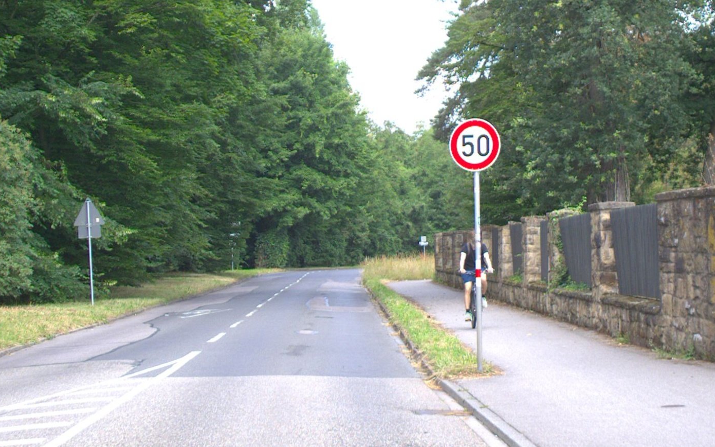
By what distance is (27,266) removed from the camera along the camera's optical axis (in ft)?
138

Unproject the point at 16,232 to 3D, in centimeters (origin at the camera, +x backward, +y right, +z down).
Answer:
(-4245, -825, 21)

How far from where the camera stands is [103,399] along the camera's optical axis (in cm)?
1720

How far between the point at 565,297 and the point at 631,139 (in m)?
12.3

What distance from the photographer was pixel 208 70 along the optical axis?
185 ft

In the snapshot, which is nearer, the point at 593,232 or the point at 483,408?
the point at 483,408

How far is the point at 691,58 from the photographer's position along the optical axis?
4503cm

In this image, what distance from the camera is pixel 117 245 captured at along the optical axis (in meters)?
52.1

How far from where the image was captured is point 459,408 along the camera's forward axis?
16415mm

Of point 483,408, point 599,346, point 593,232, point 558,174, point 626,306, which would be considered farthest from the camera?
point 558,174

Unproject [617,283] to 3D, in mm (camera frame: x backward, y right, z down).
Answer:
(-27518, 4051, 928)

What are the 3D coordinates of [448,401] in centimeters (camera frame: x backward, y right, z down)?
(-1690, 87, 169)

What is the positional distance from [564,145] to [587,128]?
2.82ft

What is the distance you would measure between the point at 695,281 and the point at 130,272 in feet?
116

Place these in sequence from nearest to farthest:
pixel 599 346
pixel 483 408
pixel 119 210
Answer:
pixel 483 408 < pixel 599 346 < pixel 119 210

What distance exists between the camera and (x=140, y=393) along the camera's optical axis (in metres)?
17.7

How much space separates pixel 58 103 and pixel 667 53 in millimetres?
16417

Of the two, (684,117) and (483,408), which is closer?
(483,408)

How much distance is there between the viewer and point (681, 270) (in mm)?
22098

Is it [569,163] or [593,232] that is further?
[569,163]

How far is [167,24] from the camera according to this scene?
6197 centimetres

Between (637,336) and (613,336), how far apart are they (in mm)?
1275

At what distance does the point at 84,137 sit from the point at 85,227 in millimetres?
2623
